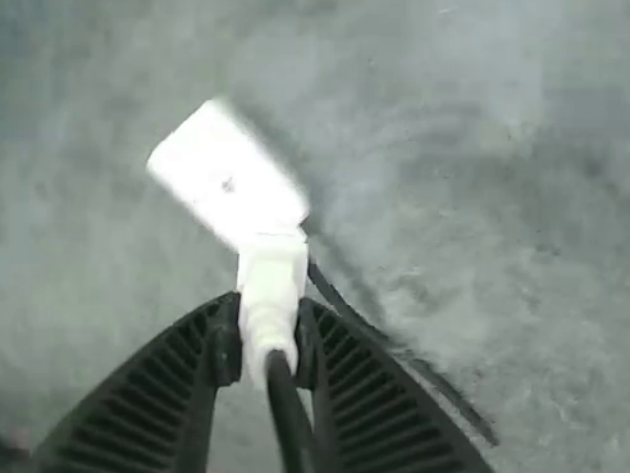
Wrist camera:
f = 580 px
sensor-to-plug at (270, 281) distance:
5 inches
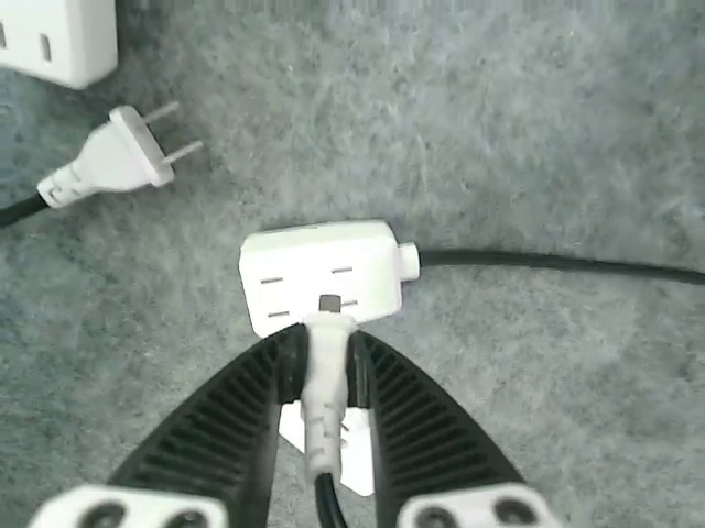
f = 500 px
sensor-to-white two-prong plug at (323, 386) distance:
5 inches
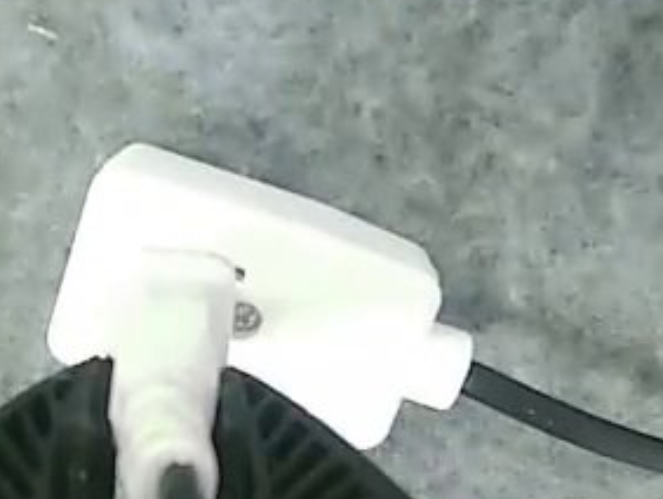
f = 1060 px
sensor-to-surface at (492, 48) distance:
6 inches
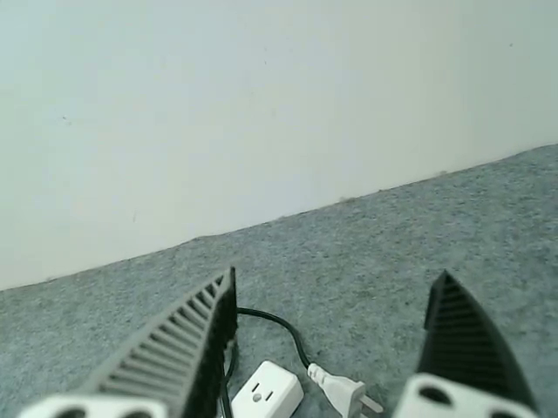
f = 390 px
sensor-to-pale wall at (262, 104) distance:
17 inches
